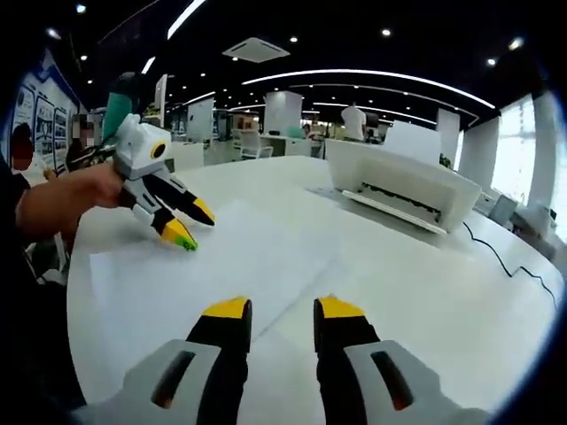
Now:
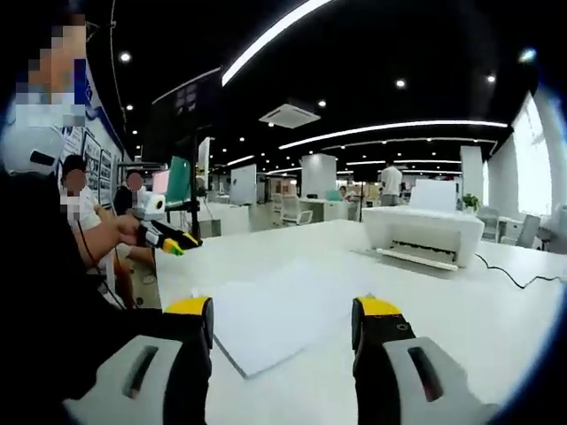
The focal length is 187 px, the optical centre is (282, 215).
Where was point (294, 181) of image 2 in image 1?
[257, 118]
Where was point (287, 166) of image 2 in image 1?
[250, 103]
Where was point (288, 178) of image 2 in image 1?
[251, 115]
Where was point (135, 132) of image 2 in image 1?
[90, 81]
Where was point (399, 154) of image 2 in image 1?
[370, 101]
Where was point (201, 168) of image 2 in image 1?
[157, 107]
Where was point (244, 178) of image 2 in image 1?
[200, 113]
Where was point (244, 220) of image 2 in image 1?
[199, 156]
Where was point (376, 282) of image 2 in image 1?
[344, 239]
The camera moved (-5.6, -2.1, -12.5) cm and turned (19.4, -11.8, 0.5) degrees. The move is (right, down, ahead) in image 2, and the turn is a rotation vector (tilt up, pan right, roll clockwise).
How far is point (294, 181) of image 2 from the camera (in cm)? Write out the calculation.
Same point in image 1: (257, 118)
Lens distortion: too large to triangulate
Depth ≈ 604.1 cm
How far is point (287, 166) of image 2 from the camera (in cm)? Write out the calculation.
Same point in image 1: (250, 103)
Lens distortion: too large to triangulate
Depth ≈ 592.0 cm
